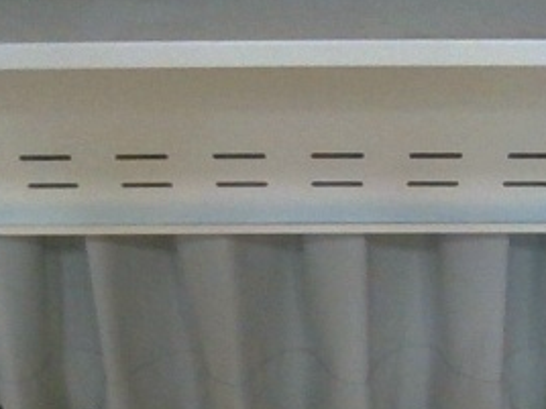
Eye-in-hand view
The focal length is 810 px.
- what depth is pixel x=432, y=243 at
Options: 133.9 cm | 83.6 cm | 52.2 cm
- 83.6 cm
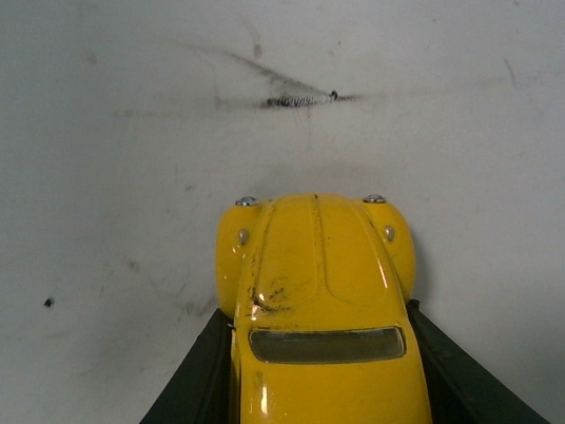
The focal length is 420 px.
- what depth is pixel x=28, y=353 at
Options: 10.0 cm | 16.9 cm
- 10.0 cm
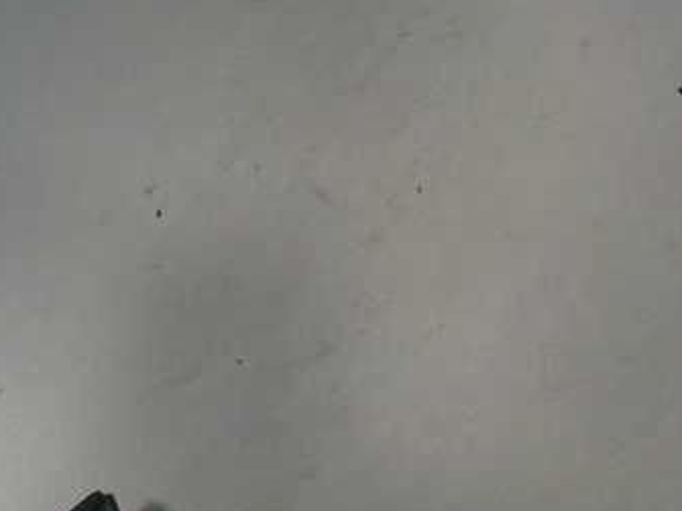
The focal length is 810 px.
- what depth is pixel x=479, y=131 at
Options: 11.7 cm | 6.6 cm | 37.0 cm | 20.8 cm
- 11.7 cm
